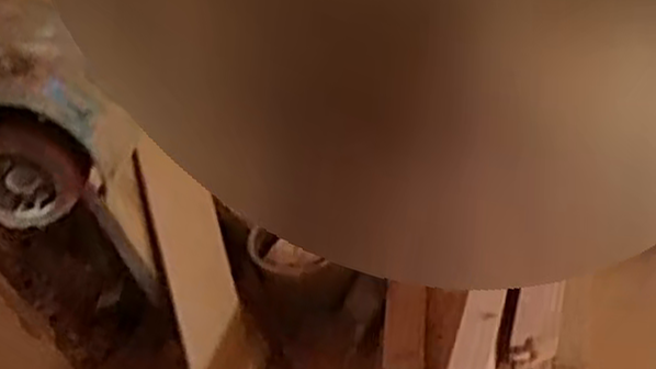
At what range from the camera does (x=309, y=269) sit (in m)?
1.702

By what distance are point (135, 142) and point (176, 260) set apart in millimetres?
231

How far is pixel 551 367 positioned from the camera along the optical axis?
1360mm

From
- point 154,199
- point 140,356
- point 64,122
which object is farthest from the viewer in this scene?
point 140,356

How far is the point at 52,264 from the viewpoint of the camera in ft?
6.156

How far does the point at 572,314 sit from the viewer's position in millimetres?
1371

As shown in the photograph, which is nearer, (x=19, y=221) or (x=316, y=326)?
(x=19, y=221)

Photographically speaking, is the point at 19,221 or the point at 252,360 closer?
the point at 19,221

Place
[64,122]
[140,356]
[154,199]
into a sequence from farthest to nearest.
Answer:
[140,356] > [154,199] > [64,122]

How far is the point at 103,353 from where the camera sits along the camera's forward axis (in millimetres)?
1836

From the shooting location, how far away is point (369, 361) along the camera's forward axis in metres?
1.705

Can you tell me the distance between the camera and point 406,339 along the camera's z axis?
5.600 feet

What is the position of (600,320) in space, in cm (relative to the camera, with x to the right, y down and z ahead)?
(44.4, 22.1, 140.6)

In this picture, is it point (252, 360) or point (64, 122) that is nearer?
point (64, 122)

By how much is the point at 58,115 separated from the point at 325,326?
0.930 m

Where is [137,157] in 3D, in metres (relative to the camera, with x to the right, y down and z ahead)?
(-0.348, -0.049, 1.597)

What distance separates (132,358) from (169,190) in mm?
426

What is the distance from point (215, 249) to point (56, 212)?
772 mm

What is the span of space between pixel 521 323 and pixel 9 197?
76.0cm

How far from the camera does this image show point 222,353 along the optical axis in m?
1.647

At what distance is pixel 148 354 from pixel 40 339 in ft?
0.724

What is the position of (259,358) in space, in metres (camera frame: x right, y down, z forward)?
(-0.132, 0.336, 1.676)

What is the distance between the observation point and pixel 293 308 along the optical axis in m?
1.716
